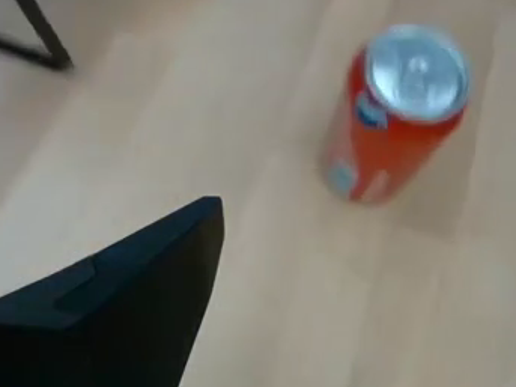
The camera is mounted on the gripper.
The can — how wide is it in reality?
A. 9 centimeters
B. 6 centimeters
B. 6 centimeters
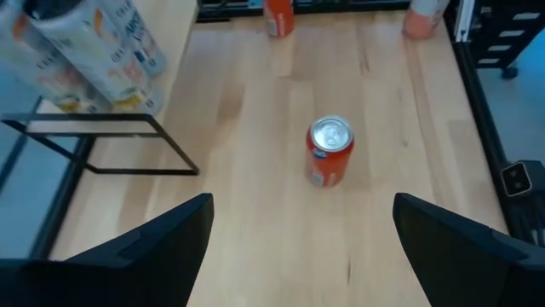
The red can at (329, 136) — how wide is it in reality?
A. 6 centimeters
B. 3 centimeters
A. 6 centimeters
